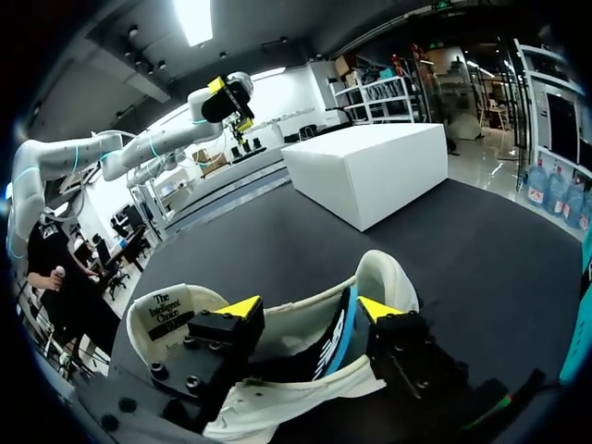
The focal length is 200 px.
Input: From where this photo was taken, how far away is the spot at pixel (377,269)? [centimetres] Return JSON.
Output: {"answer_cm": 11.7}
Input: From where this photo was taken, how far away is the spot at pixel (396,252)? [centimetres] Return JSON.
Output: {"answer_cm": 27.1}
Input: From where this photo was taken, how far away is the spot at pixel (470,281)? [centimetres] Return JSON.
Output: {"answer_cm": 17.8}
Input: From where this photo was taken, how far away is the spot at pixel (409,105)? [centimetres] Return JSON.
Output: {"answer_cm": 233.7}
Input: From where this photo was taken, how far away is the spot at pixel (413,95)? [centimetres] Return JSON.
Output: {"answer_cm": 224.2}
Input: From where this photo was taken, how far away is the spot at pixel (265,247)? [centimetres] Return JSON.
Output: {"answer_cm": 40.1}
